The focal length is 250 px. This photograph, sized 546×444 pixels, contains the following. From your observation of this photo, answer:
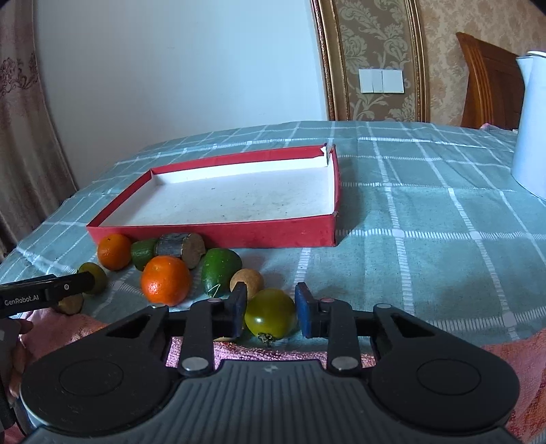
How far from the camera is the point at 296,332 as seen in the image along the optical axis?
15.6 cm

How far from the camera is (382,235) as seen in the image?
230 millimetres

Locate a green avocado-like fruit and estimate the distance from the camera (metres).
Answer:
[219,271], 0.195 metres

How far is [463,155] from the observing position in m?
0.363

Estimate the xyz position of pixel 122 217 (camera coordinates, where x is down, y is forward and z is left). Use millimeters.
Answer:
(-15, 348, 229)

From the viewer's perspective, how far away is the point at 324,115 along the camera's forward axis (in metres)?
0.843

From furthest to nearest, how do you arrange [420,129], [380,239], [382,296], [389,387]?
[420,129] > [380,239] > [382,296] > [389,387]

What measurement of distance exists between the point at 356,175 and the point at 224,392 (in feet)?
1.121

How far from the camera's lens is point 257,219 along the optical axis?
0.288 meters

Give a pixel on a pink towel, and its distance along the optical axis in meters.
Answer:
(273,351), 0.144 meters

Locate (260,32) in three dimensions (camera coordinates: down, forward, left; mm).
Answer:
(-695, 721, 36)

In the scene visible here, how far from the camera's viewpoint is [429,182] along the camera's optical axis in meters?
0.299

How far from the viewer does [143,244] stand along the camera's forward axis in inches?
9.13

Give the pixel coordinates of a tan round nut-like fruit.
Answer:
(246, 279)

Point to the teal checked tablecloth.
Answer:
(426, 219)

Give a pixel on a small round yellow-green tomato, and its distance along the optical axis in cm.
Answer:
(270, 311), 13.6 cm

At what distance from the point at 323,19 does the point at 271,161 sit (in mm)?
644

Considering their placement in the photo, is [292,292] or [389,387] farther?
[292,292]

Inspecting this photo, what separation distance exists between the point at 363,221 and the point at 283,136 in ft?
1.228

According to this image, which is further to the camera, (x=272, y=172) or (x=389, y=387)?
(x=272, y=172)

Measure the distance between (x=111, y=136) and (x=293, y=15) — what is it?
90.4 cm

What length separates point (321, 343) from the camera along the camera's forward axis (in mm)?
148
